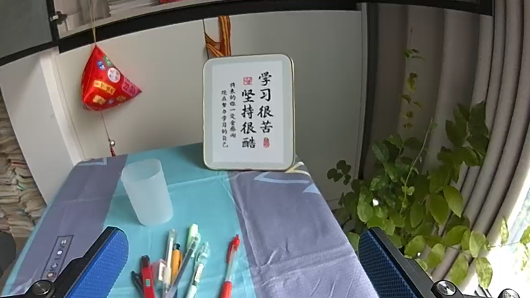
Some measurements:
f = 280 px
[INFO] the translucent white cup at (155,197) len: 11.4 cm
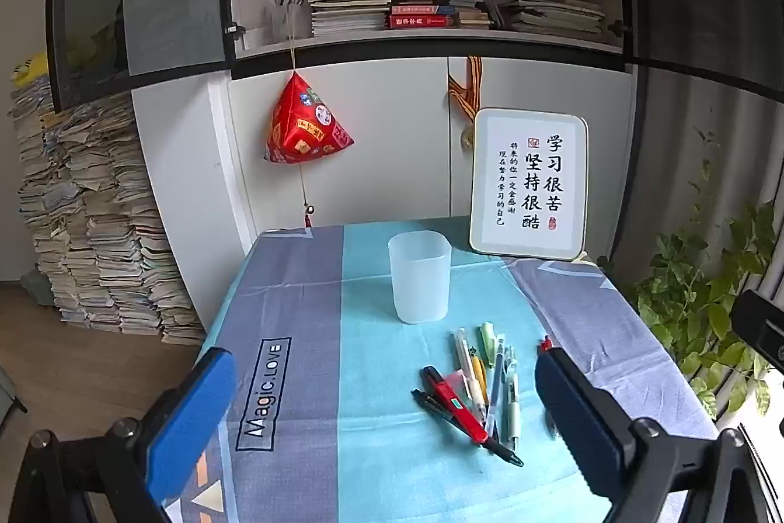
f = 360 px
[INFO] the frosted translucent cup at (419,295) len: 11.1 cm
